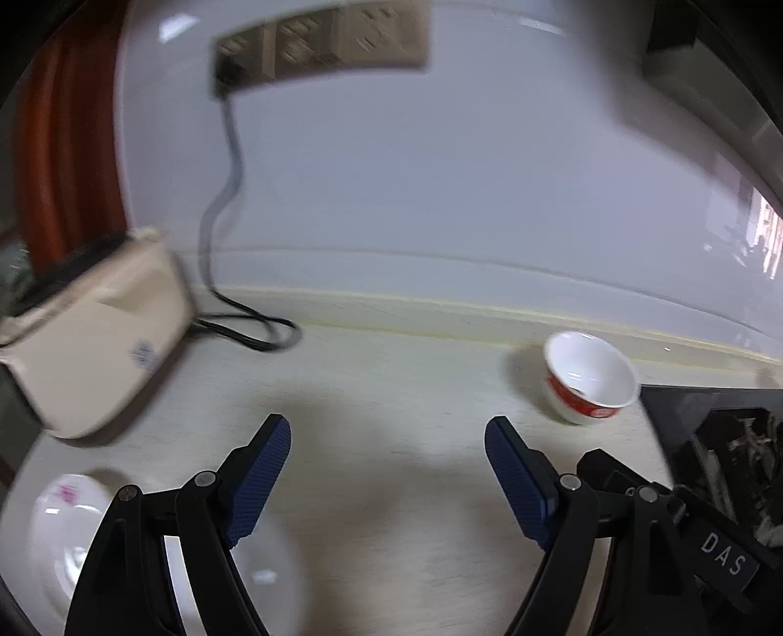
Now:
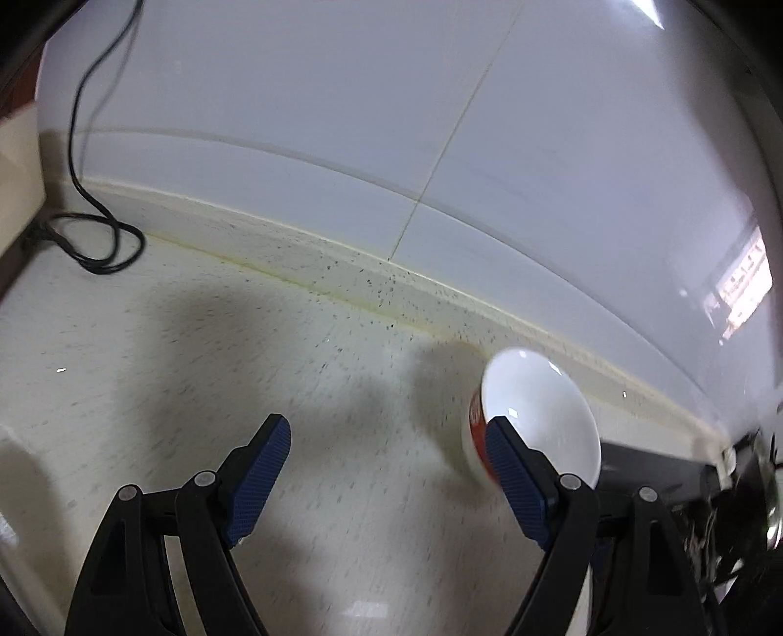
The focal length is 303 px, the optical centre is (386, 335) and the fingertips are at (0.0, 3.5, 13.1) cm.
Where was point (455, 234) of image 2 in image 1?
[507, 276]
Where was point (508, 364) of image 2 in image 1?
[558, 345]
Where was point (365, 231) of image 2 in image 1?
[452, 290]
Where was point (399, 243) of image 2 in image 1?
[476, 292]
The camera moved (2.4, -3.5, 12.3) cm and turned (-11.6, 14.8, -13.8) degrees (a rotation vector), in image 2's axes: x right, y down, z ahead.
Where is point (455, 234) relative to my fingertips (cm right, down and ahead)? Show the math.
Match in image 1: (507, 276)
Lens distortion: too large to triangulate
Depth ~ 20.3 cm
Right of the camera ~ 4.9 cm
Down from the camera ~ -7.2 cm
Offset = (right, down, depth) - fingertips = (4.9, -7.2, 20.3) - (0.0, 3.5, 13.1) = (4.9, -10.7, 7.2) cm
Would the fingertips close on that exact spot? no
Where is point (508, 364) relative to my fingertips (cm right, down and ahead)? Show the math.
Match in image 1: (558, 345)
Lens distortion: too large to triangulate
Depth ~ 17.4 cm
Right of the camera ~ 7.4 cm
Down from the camera ~ 1.8 cm
Offset = (right, down, depth) - fingertips = (7.4, 1.8, 17.4) - (0.0, 3.5, 13.1) = (7.4, -1.7, 4.3) cm
Would the fingertips close on that exact spot? no
